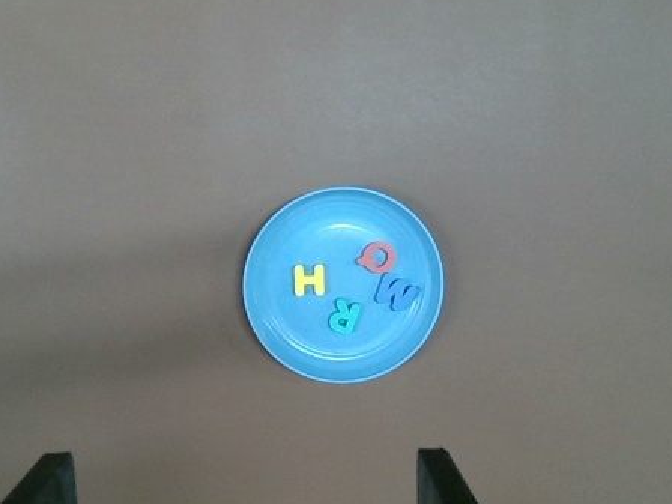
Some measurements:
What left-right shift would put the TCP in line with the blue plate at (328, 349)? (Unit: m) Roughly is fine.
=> 0.06 m to the right
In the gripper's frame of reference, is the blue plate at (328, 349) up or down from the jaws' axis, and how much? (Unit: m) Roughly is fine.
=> 0.10 m down
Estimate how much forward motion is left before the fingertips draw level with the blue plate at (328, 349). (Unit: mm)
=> 424 mm
